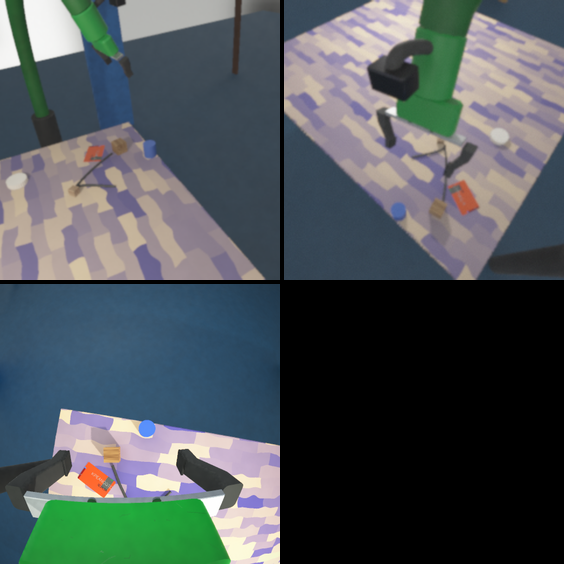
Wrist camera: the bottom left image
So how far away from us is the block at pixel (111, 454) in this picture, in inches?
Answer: About 15.0in
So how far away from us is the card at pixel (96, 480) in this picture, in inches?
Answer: About 16.1in
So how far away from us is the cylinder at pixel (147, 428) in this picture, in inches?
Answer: About 15.1in
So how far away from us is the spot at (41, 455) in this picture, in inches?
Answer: About 49.4in
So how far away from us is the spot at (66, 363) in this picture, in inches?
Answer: About 52.6in
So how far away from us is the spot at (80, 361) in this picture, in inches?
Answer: About 52.7in
